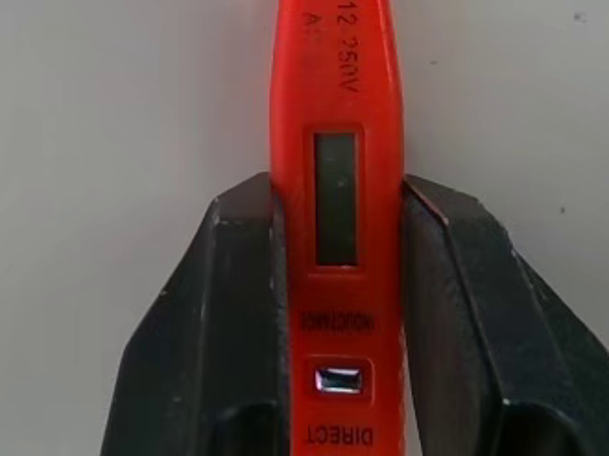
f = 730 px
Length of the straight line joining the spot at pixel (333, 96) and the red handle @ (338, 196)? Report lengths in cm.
1.2 centimeters
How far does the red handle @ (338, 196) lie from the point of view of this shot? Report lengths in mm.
89 millimeters
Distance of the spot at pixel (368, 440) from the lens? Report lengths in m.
0.098 meters
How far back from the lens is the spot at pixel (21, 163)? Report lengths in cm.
10.0 centimeters
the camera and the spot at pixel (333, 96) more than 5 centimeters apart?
yes
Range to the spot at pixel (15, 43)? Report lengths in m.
0.095 meters
